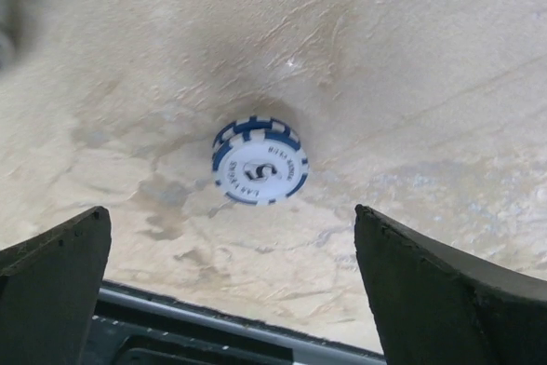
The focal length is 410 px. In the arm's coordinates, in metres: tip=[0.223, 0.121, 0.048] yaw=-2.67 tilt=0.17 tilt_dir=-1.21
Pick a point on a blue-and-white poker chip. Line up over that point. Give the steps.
Blue-and-white poker chip: at (260, 165)
Spot straight below the gripper: (231, 173)
Gap right in the image ≈ 0.013 m
Gap up in the image ≈ 0.005 m
Image right, in the arm's axes = (cos(yaw), sin(yaw)) = (cos(-2.67), sin(-2.67)) = (-0.891, -0.454)
Image up, in the arm's axes = (-sin(yaw), cos(yaw)) = (0.454, -0.891)
Move = gap right · image right + gap up · image up = 0.013 · (-0.891, -0.454) + 0.005 · (0.454, -0.891) = (-0.009, -0.010) m
New position = tip + move = (0.223, 0.121) + (-0.009, -0.010) = (0.214, 0.111) m
Distance to move = √((-0.009)² + (-0.010)²) = 0.013 m
Lined up already (within 0.02 m)? 0.013 < 0.02, so yes
